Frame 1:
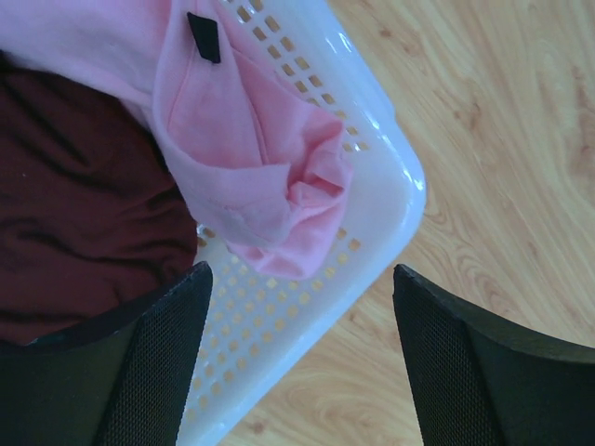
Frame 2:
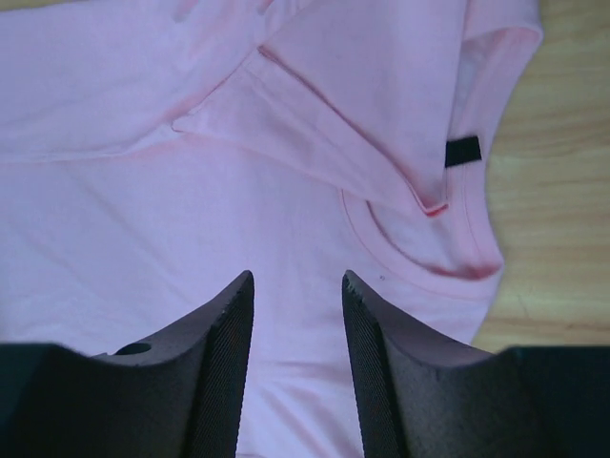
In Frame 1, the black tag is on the left.
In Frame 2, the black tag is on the right.
